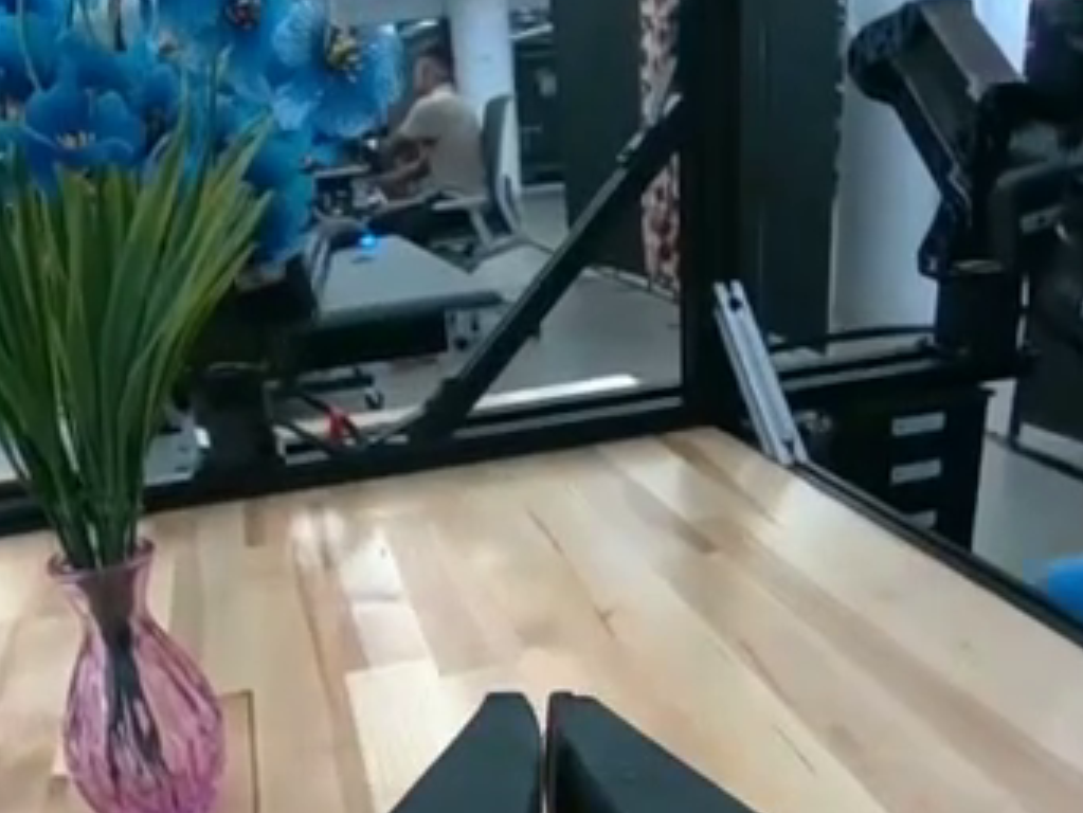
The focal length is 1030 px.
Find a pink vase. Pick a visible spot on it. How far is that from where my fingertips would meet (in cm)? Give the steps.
Where the fingertips would meet: at (542, 735), depth ≈ 11.0 cm
Pink vase: at (144, 722), depth ≈ 37.4 cm
Ahead = object depth − fingertip depth = 37.4 − 11.0 = 26.4 cm
Right of the fingertips ≈ -12.0 cm
Down from the fingertips ≈ 4.2 cm
Distance = √(ahead² + right² + down²) = √(26.4² + (-12.0)² + 4.2²) = 29.3 cm
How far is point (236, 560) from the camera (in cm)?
64.0
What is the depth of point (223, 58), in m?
0.26
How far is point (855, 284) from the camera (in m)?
4.11
